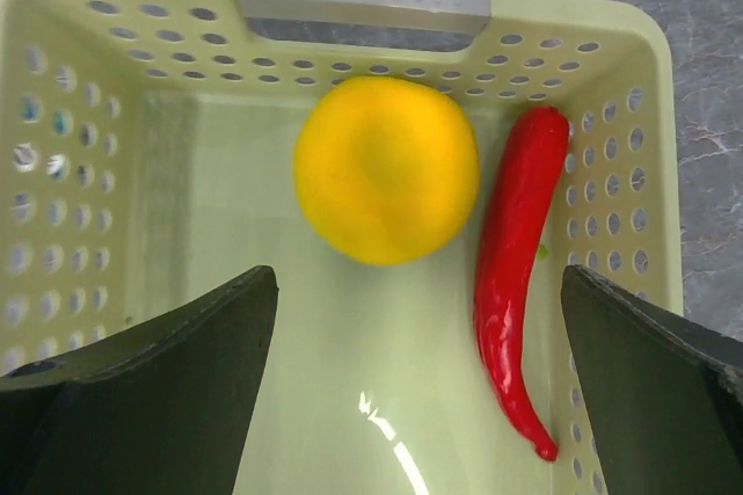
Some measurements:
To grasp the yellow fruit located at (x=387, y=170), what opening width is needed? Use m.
0.069

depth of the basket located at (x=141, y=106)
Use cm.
21.1

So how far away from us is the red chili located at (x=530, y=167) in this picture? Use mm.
213

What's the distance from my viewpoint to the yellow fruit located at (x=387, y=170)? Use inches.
7.0

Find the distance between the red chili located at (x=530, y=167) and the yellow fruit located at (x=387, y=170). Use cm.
6.8

